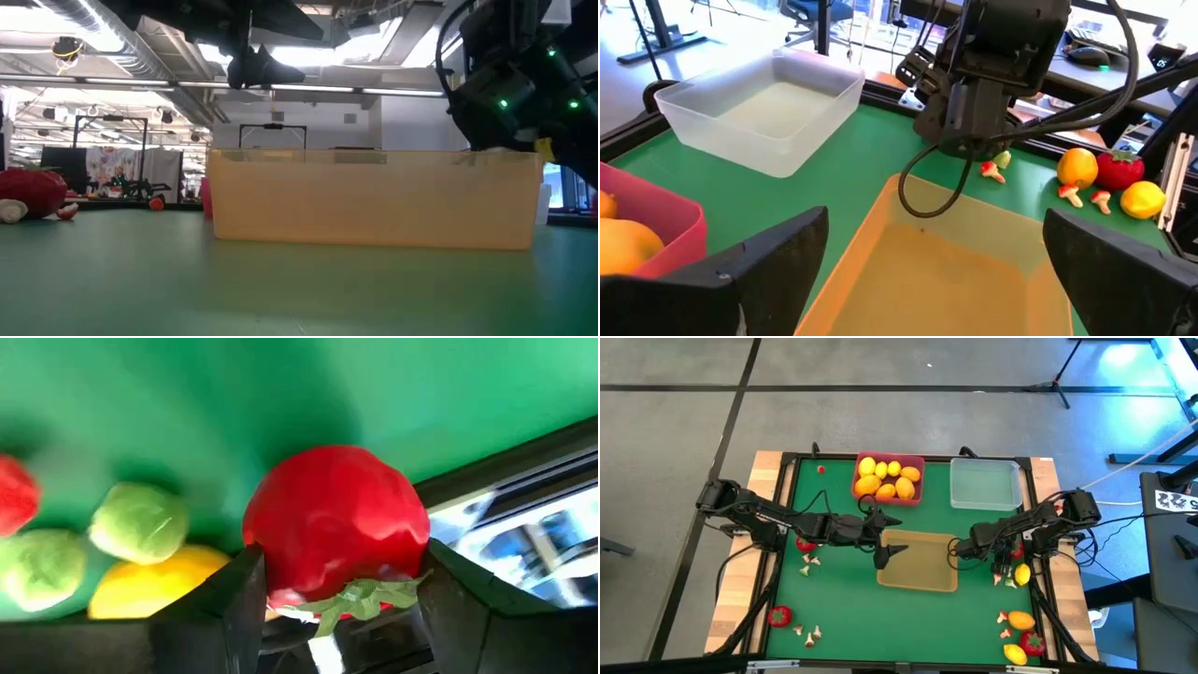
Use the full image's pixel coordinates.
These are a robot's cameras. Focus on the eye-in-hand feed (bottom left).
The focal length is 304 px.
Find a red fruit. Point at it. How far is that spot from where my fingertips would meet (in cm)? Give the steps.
Where the fingertips would meet: pixel (327, 556), depth ≈ 10.9 cm
Red fruit: pixel (338, 520), depth ≈ 8.8 cm
Forward = object depth - fingertip depth = 8.8 - 10.9 = -2.1 cm
Right of the fingertips ≈ 0.1 cm
Down from the fingertips ≈ -1.4 cm
Distance = √(forward² + right² + down²) = √((-2.1)² + 0.1² + (-1.4)²) = 2.5 cm
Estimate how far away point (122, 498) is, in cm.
10.5
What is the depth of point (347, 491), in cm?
9.2
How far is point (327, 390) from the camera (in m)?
0.109
